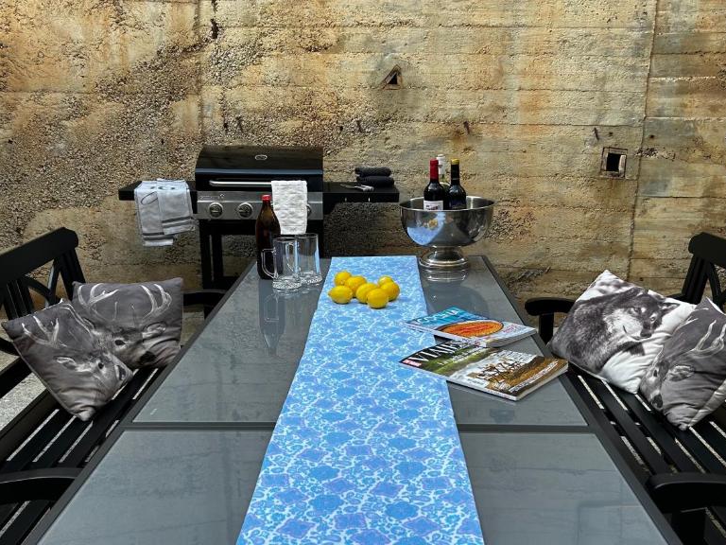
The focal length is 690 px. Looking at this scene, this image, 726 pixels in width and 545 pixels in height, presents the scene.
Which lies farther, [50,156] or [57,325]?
[50,156]

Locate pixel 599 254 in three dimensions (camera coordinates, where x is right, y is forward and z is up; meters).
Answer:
(1.49, 4.38, 0.12)

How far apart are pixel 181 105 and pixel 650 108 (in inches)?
111

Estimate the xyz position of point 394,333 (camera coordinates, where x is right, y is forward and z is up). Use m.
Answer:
(0.09, 1.91, -0.17)

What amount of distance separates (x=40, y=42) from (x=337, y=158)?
1.87 m

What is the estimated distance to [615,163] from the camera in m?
4.24

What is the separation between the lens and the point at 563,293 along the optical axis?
14.7 feet

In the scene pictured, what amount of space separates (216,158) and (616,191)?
7.97ft

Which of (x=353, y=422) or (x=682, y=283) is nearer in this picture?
(x=353, y=422)

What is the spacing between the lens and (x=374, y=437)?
1.32m

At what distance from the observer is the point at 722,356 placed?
184 cm

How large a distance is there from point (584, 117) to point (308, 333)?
9.56 feet

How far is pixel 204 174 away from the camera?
360cm

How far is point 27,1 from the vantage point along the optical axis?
13.0ft

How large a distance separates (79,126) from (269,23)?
1.30 meters

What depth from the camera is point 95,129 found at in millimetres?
4135

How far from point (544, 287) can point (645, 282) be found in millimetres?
632

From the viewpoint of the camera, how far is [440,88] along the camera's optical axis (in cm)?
413

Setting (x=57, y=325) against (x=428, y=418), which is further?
(x=57, y=325)

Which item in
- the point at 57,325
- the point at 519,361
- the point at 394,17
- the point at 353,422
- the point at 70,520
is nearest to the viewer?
the point at 70,520

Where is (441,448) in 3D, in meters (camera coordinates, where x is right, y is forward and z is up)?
(0.15, 1.27, -0.32)

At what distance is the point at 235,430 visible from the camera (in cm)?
138

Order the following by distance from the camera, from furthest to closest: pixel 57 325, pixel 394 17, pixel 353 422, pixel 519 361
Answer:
1. pixel 394 17
2. pixel 57 325
3. pixel 519 361
4. pixel 353 422
